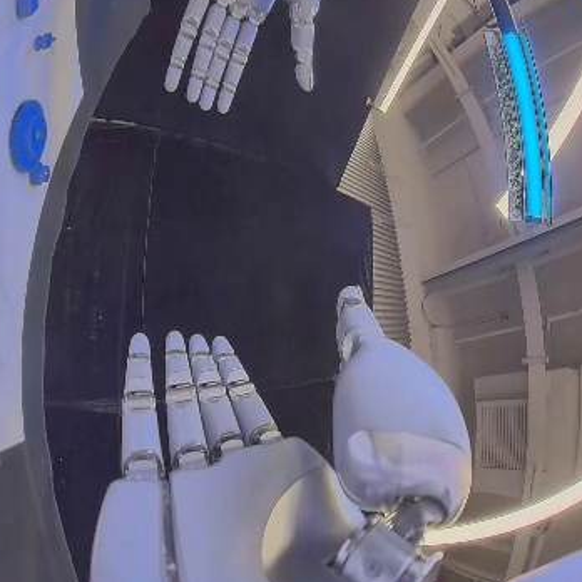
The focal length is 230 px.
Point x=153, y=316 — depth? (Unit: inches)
It's roughly 26.4 in from the lens.

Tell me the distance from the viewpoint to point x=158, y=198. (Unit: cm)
71.2 cm or so.

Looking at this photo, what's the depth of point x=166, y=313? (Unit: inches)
Its depth is about 27.5 in.

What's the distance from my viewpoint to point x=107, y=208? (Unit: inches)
Point x=107, y=208 sits about 23.5 in away.

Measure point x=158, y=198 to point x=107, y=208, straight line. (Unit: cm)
18.5 cm

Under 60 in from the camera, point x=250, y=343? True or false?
True

